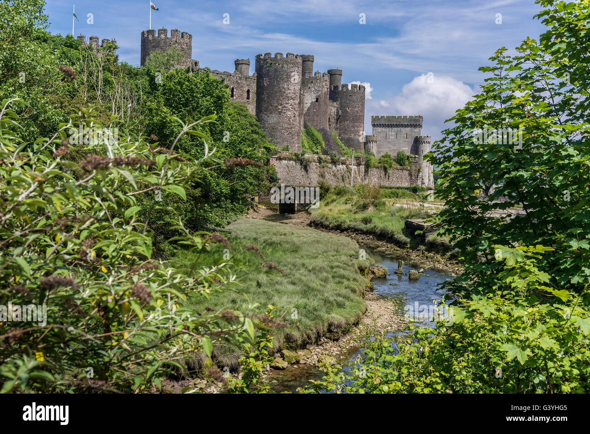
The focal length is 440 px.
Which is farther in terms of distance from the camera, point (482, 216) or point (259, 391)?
point (482, 216)

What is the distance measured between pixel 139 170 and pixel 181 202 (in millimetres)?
10636

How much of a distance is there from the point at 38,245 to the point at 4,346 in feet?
3.80

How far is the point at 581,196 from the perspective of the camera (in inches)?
220

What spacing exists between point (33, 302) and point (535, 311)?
3704 millimetres

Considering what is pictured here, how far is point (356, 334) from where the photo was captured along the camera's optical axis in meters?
11.9

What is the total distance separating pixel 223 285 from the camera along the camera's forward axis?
9.67 feet

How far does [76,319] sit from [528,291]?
15.6ft

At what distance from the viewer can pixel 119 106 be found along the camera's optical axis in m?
21.2

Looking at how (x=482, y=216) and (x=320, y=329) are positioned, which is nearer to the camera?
(x=482, y=216)

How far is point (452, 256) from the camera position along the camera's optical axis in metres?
23.1

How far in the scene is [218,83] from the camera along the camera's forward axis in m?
18.9

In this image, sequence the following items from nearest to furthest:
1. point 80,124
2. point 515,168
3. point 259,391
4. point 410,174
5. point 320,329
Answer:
1. point 80,124
2. point 259,391
3. point 515,168
4. point 320,329
5. point 410,174

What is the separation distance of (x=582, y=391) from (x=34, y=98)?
13277mm

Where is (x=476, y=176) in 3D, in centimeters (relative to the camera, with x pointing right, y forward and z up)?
(282, 691, 64)

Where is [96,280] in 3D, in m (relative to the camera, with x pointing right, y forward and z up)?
(-1.17, 2.62, -0.37)

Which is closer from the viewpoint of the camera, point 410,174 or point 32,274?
point 32,274

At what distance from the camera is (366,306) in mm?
14133

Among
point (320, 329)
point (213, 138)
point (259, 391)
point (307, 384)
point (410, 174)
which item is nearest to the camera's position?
point (259, 391)

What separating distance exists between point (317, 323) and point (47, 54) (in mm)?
12167

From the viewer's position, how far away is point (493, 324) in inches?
164

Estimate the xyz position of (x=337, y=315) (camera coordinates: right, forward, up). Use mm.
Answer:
(1195, 12516, -2772)

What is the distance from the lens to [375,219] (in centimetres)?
3419
